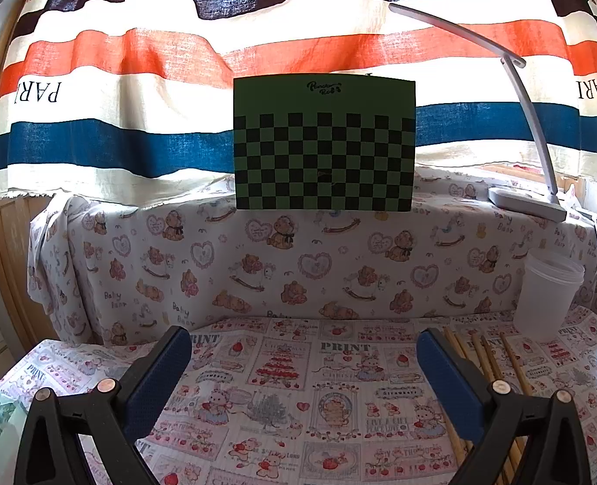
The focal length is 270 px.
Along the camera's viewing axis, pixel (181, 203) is 29.0 centimeters out.
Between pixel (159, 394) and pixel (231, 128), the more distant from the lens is pixel (231, 128).
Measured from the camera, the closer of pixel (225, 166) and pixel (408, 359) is pixel (408, 359).
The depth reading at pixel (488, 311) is 30.0 centimeters.
